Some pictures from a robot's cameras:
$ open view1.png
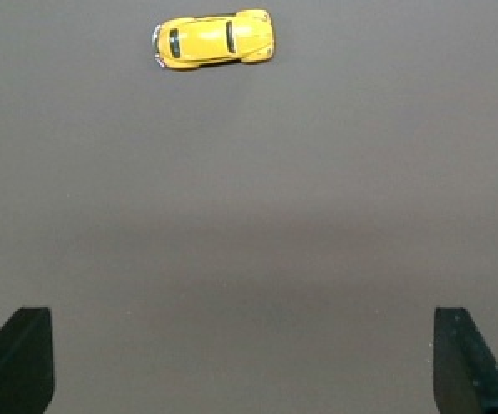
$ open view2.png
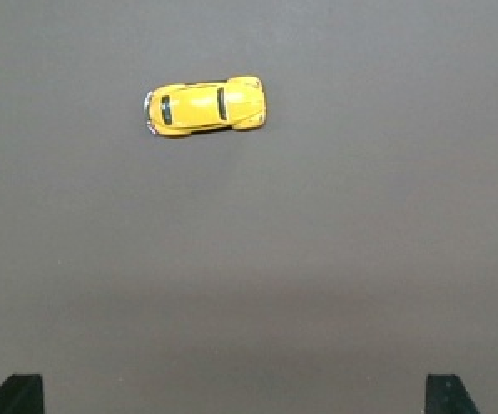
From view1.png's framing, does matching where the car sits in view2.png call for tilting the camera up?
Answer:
Yes
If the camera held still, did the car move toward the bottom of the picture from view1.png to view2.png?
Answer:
Yes
